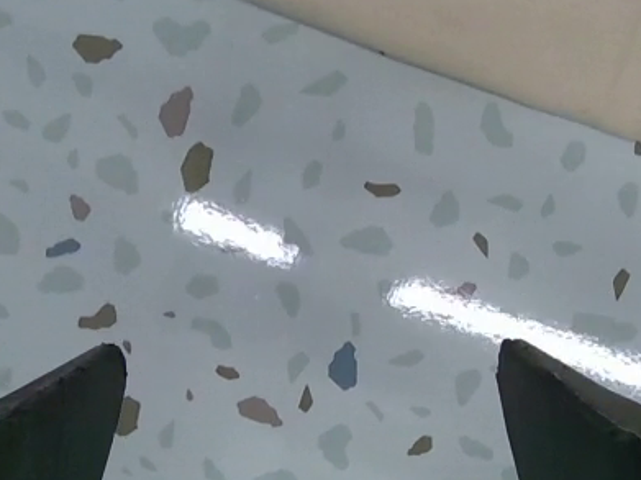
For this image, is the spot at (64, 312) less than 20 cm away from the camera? no
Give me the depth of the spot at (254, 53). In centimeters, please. 24.7 cm
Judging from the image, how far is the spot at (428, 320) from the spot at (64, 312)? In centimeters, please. 15.7 cm
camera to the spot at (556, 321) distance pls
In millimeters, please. 255 mm
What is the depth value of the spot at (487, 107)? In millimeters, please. 240 mm
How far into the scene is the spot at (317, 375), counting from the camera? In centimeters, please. 27.4 cm
